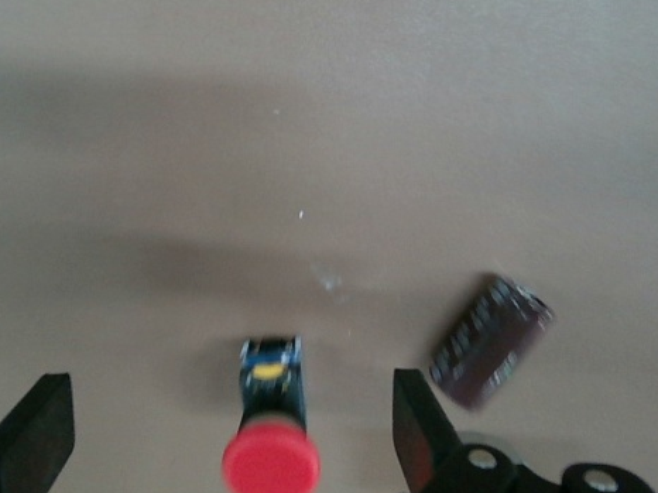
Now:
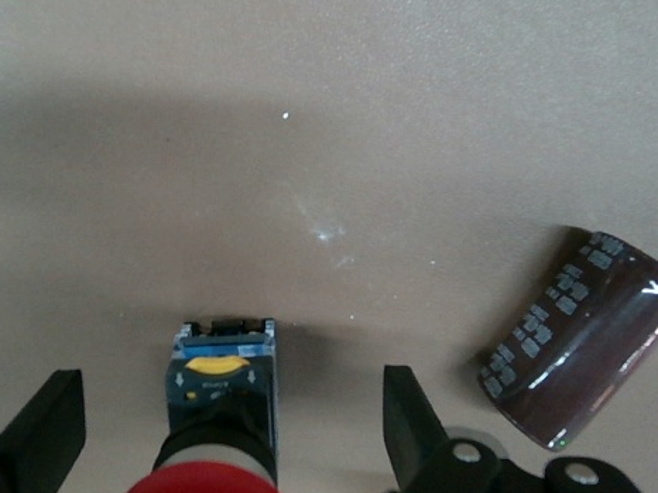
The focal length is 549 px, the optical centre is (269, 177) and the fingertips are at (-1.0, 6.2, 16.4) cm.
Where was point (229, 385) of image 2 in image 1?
[277, 382]
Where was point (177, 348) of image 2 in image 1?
[243, 359]
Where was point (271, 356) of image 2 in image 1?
[300, 363]
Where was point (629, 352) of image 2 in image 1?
[516, 355]
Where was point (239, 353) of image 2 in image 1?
[281, 361]
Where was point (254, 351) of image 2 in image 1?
[290, 359]
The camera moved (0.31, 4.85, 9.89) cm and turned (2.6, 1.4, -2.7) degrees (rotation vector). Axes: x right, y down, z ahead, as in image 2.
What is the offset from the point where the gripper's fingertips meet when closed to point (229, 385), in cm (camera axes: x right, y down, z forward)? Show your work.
In image 1: (277, 382)
Lens distortion: small
Corrected for the turn = (277, 382) rotated by (-2.6, -1.4, 2.7) degrees = (253, 411)
Shift in y = 411 - 385 = 26 px
Pixels from centre = 411 - 177 = 234 px
Depth = (focal length * move down - pixels from centre * move ahead) / shift = (549 * 4.85 - 234 * 9.89) / 26 = (2662.65 - 2314.26) / 26 = 348.39 / 26 = 13.4 cm
Right of the camera = (x - centre x) * depth / focal length = (229 - 269) * 13.4 / 549 = -1.0 cm
Down from the camera = (y - centre y) * depth / focal length = (385 - 177) * 13.4 / 549 = 5.1 cm
Offset = (right, down, depth) - fingertips = (-1.0, 5.1, 13.4) - (-1.0, 6.2, 16.4) = (0.0, -1.1, -3.0) cm
Between the fingers? maybe
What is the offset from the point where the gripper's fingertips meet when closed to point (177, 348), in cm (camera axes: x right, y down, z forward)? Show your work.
In image 1: (243, 359)
Lens distortion: small
Corrected for the turn = (243, 359) rotated by (-2.6, -1.4, 2.7) degrees = (220, 386)
Shift in x = 220 - 177 = 43 px
Pixels from centre = 220 - 269 = -49 px
Depth = (focal length * move right - pixels from centre * move ahead) / shift = (549 * 0.31 - (-49) * 9.89) / 43 = (170.19 - (-484.61)) / 43 = 654.8 / 43 = 15.2 cm
Right of the camera = (x - centre x) * depth / focal length = (177 - 269) * 15.2 / 549 = -2.5 cm
Down from the camera = (y - centre y) * depth / focal length = (348 - 177) * 15.2 / 549 = 4.7 cm
Offset = (right, down, depth) - fingertips = (-2.5, 4.7, 15.2) - (-1.0, 6.2, 16.4) = (-1.5, -1.5, -1.2) cm
Between the fingers? maybe
